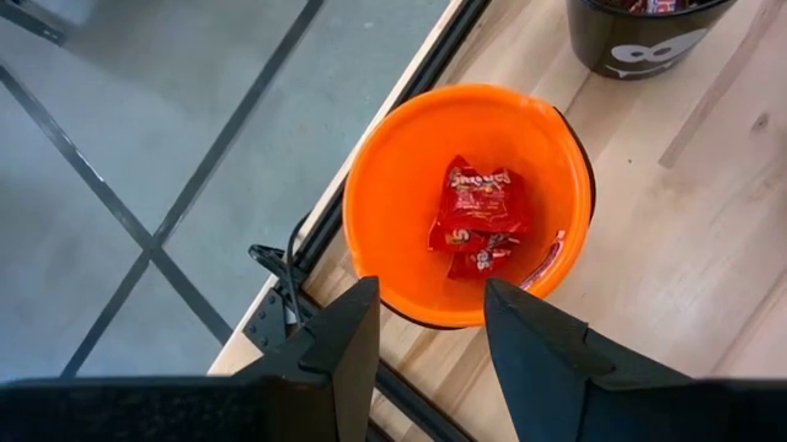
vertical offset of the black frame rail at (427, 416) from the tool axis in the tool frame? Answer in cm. Move 23.4 cm down.
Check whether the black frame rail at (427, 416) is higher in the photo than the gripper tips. No.
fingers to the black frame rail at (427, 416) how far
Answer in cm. The gap is 29.8 cm.
